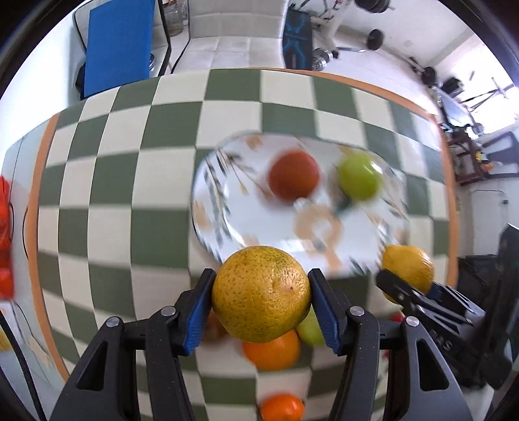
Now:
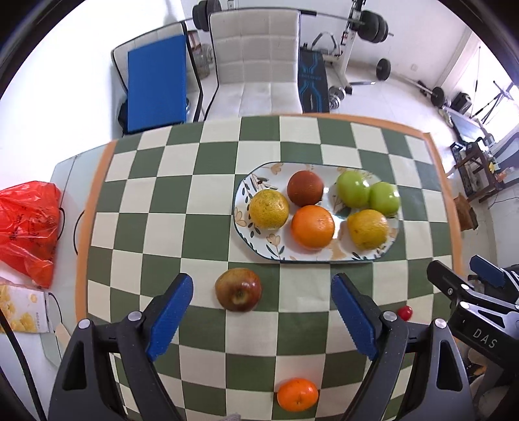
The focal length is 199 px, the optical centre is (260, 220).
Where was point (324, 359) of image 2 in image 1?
[310, 375]
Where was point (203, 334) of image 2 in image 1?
hidden
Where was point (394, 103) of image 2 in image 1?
[383, 74]
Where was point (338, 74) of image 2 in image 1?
[325, 37]
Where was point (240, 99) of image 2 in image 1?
[213, 54]
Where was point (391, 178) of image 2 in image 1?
[397, 164]
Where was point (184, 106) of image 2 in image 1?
[147, 62]
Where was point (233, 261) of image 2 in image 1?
[195, 273]
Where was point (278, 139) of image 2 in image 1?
[258, 100]
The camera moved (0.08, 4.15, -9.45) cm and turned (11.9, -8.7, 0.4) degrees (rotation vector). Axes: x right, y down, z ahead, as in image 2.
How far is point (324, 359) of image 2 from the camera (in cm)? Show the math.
Same point in image 1: (310, 375)
Lens distortion: too large to triangulate
Depth by eye ≈ 25.3 cm
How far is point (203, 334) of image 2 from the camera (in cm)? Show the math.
Same point in image 1: hidden, so can't triangulate
Depth by eye ≈ 27.1 cm
